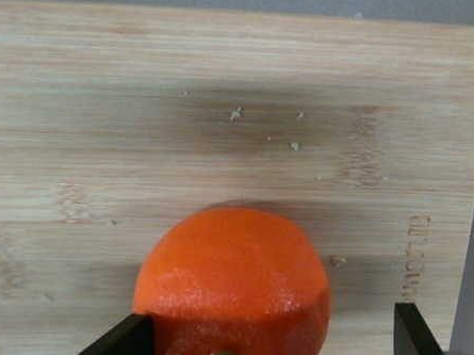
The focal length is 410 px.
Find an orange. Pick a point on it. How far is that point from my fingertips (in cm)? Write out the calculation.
Where the fingertips would meet: pixel (273, 312), depth: about 16.4 cm
Orange: pixel (233, 285), depth: about 13.7 cm
Ahead = object depth - fingertip depth = 13.7 - 16.4 = -2.7 cm
Right of the fingertips: about -1.2 cm
Down from the fingertips: about -1.9 cm
Straight-line distance = sqrt(ahead^2 + right^2 + down^2) = sqrt((-2.7)^2 + (-1.2)^2 + (-1.9)^2) = 3.5 cm
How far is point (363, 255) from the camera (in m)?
0.192
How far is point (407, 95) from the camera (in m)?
0.173
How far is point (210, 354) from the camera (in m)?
0.136
